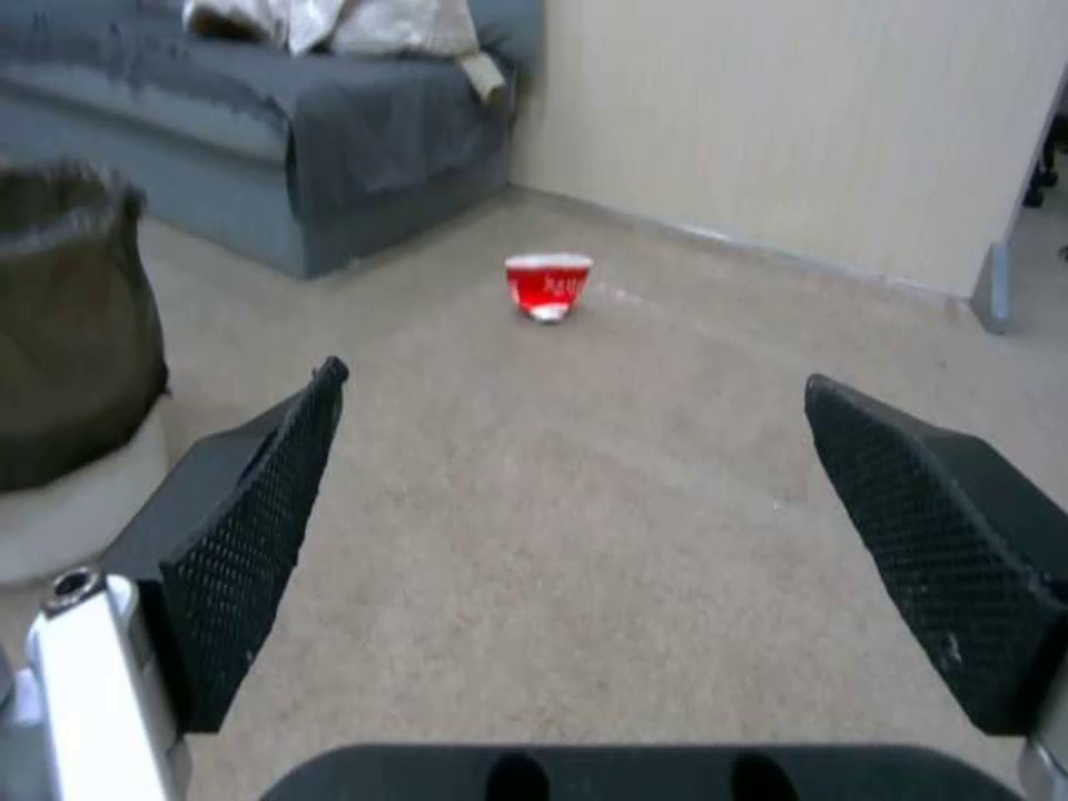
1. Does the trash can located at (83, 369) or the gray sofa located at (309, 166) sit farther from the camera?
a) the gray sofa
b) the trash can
a
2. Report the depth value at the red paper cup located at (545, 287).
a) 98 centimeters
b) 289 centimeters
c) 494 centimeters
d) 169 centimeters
a
